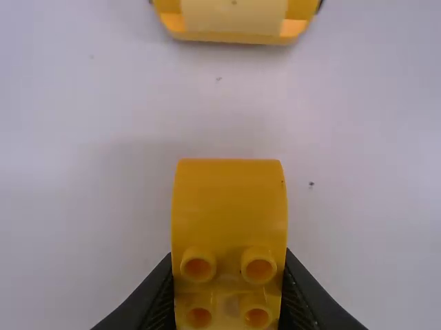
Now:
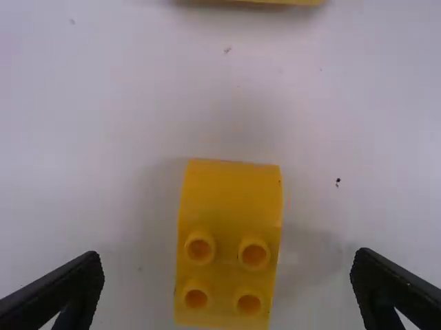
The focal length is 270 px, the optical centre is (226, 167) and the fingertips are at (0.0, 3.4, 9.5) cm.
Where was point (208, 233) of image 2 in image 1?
[207, 249]
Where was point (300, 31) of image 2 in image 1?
[278, 64]
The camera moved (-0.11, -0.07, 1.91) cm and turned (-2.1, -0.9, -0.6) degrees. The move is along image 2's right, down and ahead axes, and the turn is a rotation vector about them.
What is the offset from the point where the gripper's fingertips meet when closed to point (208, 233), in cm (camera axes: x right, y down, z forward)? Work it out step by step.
In image 1: (207, 249)
Lens distortion: small
With the camera's turn undone = (207, 249) rotated by (2.1, 0.9, 0.6) degrees = (211, 238)
Parallax in y = 238 - 233 = 5 px, too small to triangulate
Depth by eye: about 7.9 cm
Right of the camera = (x - centre x) * depth / focal length = (208 - 226) * 7.9 / 270 = -0.5 cm
Down from the camera = (y - centre y) * depth / focal length = (233 - 167) * 7.9 / 270 = 1.9 cm
From the fingertips = (right, down, depth) - fingertips = (-0.5, 1.9, 7.9) - (0.0, 3.4, 9.5) = (-0.5, -1.5, -1.6) cm
Between the fingers? no
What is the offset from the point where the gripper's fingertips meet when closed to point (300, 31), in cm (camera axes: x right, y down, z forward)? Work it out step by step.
In image 1: (278, 64)
Lens distortion: small
With the camera's turn undone = (278, 64) rotated by (2.1, 0.9, 0.6) degrees = (284, 53)
Parallax in y = 53 - 31 = 22 px
Pixels from centre = 53 - 167 = -114 px
Depth = (focal length * move down - pixels from centre * move ahead) / parallax = (270 * (-0.07) - (-114) * 1.91) / 22 = (-18.9 - (-217.74)) / 22 = 198.84 / 22 = 9.0 cm
Right of the camera = (x - centre x) * depth / focal length = (300 - 226) * 9.0 / 270 = 2.5 cm
Down from the camera = (y - centre y) * depth / focal length = (31 - 167) * 9.0 / 270 = -4.5 cm
From the fingertips = (right, down, depth) - fingertips = (2.5, -4.5, 9.0) - (0.0, 3.4, 9.5) = (2.5, -7.9, -0.5) cm
Between the fingers? no
